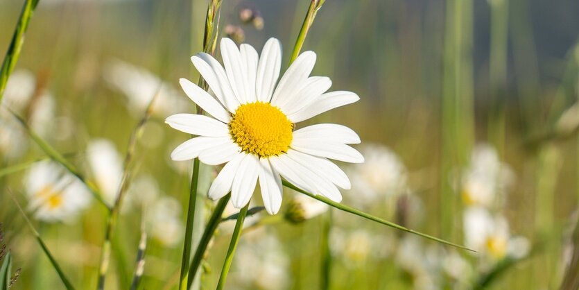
(1) Before I go further, how long is the white daisy petal at 305,177?
Solution: 17 millimeters
(2) open gripper how much for the daisy flower at 265,125?
Solution: 43 millimeters
(3) Guess how far the white daisy petal at 305,177 is from the lens.
Solution: 186 millimeters
(4) how wide the white daisy petal at 305,177 is?
Solution: 4 millimeters
(5) The yellow disc floret at 261,129 — how wide is it in reality?
Solution: 14 millimeters
